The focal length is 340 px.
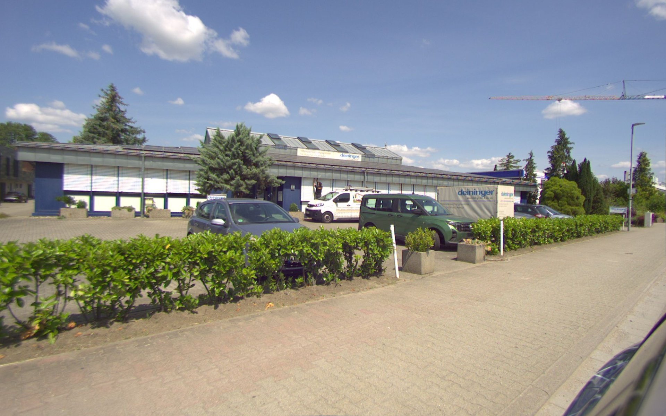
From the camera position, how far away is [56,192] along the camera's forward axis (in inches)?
658

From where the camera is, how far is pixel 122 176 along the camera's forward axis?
701 inches

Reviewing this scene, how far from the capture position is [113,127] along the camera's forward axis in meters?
34.9

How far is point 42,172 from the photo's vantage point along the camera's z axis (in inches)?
648

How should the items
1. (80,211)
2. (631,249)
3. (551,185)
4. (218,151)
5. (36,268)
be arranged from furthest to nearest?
1. (551,185)
2. (80,211)
3. (218,151)
4. (631,249)
5. (36,268)

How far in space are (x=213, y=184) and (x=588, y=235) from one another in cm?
1720

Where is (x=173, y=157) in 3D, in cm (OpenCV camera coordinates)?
(-827, -242, 1844)

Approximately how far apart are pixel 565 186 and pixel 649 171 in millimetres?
30759

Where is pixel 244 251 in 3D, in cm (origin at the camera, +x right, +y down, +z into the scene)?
(-117, 64, 482)

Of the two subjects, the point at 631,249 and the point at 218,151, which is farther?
the point at 218,151

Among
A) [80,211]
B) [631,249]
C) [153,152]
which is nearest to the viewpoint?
[631,249]

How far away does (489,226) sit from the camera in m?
9.68

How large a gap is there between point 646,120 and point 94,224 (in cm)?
3023

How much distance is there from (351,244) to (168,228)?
10.6 meters

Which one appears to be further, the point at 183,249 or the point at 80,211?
the point at 80,211

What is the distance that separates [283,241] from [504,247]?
309 inches

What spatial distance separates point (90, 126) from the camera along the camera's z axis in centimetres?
3660

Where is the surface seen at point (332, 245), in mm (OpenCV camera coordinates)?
(57, 638, 5560)

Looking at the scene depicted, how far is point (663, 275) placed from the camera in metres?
7.30

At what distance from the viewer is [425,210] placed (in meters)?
11.1

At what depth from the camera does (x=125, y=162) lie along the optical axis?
690 inches

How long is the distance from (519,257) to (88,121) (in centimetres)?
4046

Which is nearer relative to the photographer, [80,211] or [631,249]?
[631,249]
